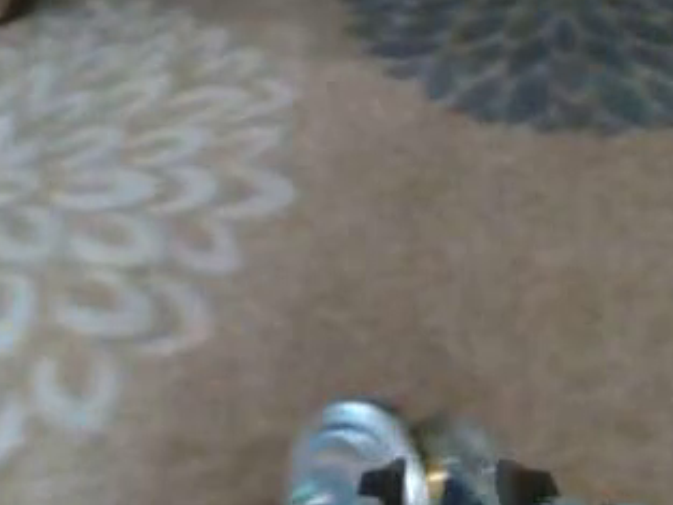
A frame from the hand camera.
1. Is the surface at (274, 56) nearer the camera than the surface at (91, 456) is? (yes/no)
No
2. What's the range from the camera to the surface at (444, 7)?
Its depth is about 58 centimeters.
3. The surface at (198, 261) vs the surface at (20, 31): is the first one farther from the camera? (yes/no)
No
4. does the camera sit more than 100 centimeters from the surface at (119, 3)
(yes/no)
No
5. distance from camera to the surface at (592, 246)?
37 centimeters or so.
